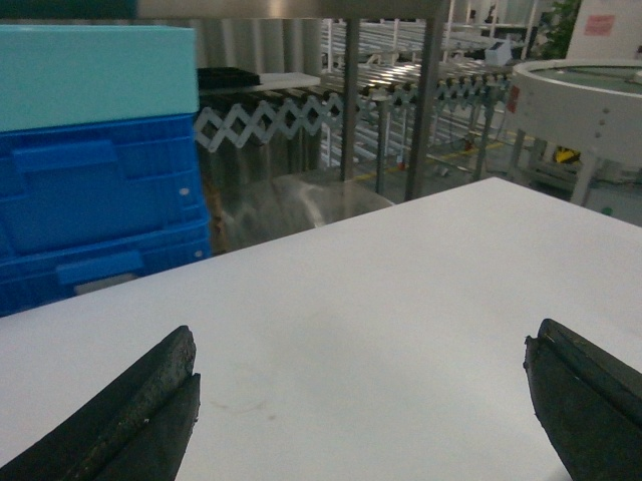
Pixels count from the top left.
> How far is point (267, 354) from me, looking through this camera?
That's 0.454 meters.
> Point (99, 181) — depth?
It's roughly 0.528 meters from the lens.
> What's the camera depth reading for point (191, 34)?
Its depth is about 0.491 meters.
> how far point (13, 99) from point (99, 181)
It's about 0.123 meters.
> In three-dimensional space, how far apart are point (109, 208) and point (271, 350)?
The distance is about 0.304 meters.
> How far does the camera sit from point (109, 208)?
Roughly 0.551 meters from the viewpoint.
